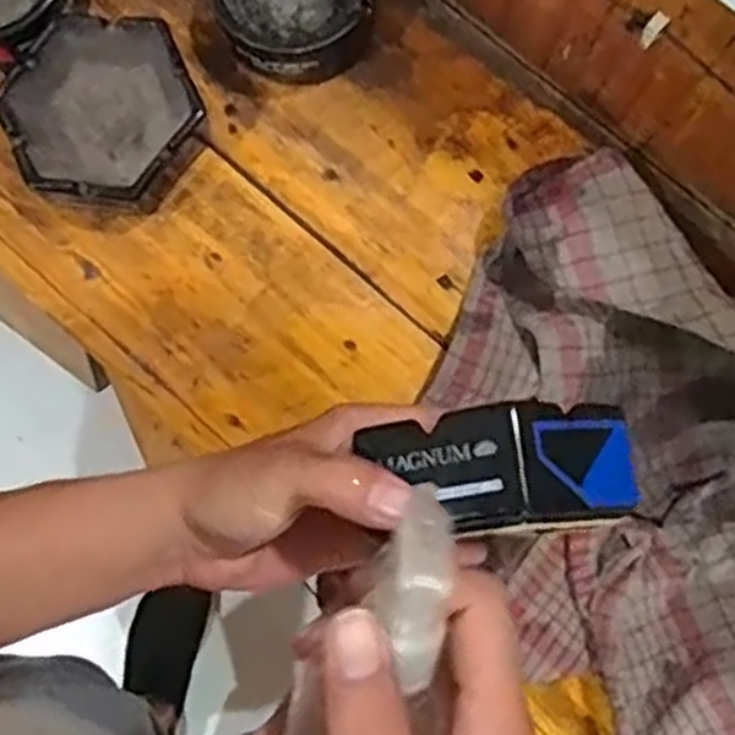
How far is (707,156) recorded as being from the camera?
1.639 ft

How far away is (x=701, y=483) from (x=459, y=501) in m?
0.23

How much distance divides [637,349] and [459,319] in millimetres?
106

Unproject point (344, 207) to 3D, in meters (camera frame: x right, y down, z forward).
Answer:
(-0.014, -0.101, 0.552)

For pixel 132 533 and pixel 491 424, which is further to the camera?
pixel 132 533

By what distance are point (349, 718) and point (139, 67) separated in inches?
16.70

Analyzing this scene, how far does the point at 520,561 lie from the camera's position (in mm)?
516

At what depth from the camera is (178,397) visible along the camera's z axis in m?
0.55

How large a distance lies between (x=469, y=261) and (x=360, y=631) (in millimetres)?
318

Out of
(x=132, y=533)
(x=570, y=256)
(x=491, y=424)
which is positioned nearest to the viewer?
(x=491, y=424)

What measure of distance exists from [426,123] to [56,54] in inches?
9.03

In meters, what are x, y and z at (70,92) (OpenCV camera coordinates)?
(-0.184, -0.171, 0.542)

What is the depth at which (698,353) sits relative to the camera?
53.5 cm

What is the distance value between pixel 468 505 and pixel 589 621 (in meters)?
0.21

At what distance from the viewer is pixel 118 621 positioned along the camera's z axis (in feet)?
4.53

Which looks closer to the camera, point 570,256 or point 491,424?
point 491,424

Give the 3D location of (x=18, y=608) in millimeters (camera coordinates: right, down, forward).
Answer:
(-142, 96, 385)

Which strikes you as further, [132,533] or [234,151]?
[234,151]

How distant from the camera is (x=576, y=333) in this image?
1.710 ft

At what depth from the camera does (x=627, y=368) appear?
20.85 inches

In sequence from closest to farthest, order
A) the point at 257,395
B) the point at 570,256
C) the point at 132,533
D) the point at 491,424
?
the point at 491,424, the point at 132,533, the point at 570,256, the point at 257,395

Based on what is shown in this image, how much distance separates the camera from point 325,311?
546 millimetres

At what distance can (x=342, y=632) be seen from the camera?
0.26 metres
